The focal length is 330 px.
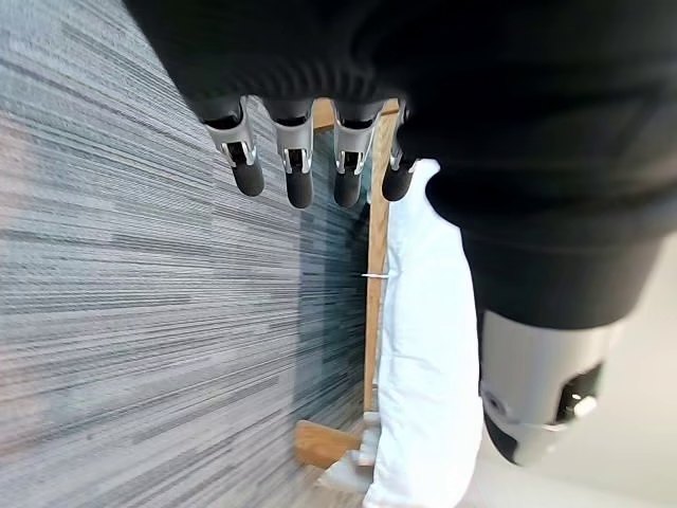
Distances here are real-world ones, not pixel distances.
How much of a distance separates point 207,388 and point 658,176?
33.61 inches

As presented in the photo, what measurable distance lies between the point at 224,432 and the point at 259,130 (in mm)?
763

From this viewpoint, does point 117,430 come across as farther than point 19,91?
Yes

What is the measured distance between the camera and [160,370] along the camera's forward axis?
0.667 metres

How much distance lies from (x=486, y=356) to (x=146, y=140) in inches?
27.95

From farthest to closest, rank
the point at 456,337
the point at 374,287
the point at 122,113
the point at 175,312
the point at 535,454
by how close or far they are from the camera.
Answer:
the point at 374,287
the point at 456,337
the point at 175,312
the point at 122,113
the point at 535,454

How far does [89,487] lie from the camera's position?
22.14 inches

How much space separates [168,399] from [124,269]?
0.283 meters

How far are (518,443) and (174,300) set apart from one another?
0.702 meters

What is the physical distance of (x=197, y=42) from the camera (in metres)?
0.067

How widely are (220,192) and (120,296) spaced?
0.307 metres

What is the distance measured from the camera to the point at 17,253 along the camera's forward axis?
469 mm

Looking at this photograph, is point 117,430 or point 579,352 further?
point 117,430

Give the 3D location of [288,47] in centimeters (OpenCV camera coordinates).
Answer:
(-1.1, -4.4, 6.4)

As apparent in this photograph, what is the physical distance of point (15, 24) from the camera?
1.443 ft

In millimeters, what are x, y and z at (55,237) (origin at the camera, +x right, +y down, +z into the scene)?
(-443, -54, 506)

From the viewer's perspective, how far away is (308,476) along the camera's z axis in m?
1.147

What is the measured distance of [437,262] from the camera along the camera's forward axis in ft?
3.010

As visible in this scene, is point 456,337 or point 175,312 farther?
point 456,337

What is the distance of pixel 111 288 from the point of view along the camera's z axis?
580mm

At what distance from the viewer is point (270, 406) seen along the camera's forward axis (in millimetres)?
959

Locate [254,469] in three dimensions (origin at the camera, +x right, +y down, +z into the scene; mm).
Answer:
(-252, 540, 915)

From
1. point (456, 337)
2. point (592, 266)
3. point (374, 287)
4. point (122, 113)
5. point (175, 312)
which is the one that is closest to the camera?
point (592, 266)
